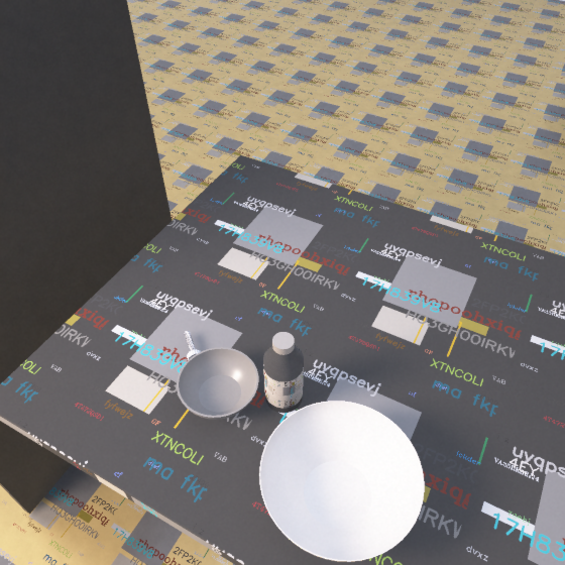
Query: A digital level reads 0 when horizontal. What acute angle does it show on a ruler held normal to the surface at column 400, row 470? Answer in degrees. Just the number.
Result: 42
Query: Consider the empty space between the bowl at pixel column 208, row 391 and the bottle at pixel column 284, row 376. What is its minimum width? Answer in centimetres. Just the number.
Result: 0.9
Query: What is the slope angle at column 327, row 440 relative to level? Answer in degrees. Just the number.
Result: 41
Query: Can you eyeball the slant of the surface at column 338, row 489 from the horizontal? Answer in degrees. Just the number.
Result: 0
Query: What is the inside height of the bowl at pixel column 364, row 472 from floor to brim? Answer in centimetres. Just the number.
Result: 6.7
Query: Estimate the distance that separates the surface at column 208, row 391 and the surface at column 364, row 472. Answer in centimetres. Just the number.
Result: 26.7
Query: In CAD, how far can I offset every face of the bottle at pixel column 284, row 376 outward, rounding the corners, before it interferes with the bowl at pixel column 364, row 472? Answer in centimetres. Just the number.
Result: 3.7
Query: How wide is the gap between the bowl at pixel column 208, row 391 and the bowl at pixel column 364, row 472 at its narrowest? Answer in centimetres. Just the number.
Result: 7.2
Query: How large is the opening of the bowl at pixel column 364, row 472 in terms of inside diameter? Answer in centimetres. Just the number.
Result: 20.7
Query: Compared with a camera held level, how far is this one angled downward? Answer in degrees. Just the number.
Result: 47
